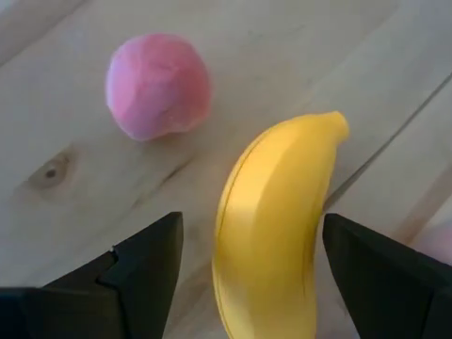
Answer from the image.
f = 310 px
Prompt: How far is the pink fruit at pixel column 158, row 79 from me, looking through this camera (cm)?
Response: Approximately 8.8 cm.

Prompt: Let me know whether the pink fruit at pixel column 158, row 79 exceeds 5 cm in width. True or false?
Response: False.

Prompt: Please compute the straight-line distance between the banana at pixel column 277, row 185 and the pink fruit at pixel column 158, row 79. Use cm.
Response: Approximately 4.8 cm.

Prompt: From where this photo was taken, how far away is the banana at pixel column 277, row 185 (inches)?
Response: Approximately 3.8 in.

